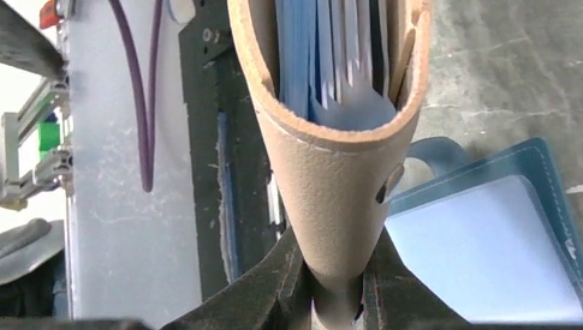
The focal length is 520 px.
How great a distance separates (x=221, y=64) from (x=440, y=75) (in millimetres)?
215

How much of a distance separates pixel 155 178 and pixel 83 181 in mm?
252

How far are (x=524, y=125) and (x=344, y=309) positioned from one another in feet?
0.436

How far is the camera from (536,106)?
204mm

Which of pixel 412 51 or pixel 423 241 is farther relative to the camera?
pixel 423 241

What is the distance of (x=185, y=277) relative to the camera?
46.8 cm

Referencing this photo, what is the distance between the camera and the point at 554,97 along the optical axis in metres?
0.197

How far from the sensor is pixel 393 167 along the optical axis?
7.3 centimetres

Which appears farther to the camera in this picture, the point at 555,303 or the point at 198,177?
the point at 198,177

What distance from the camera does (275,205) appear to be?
14.21 inches

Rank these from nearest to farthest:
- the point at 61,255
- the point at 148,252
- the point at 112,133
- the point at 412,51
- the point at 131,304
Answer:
the point at 412,51
the point at 148,252
the point at 131,304
the point at 112,133
the point at 61,255

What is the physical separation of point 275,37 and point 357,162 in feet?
0.081

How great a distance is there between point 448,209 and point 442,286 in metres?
0.038

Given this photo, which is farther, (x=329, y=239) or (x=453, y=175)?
(x=453, y=175)

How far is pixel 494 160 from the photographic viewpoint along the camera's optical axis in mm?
214

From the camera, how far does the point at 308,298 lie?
10.9cm

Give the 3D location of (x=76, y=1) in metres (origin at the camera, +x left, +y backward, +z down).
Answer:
(0.294, -0.763, -0.226)

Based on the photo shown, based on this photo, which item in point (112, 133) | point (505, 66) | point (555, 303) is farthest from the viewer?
point (112, 133)

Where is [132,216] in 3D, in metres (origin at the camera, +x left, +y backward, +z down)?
(0.165, -0.576, 0.055)

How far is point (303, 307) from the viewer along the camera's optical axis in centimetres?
10.1

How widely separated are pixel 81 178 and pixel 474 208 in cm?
65.0

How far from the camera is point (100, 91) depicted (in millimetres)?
676

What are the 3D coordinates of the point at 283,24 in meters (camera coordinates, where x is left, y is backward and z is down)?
(0.001, -0.081, -0.021)
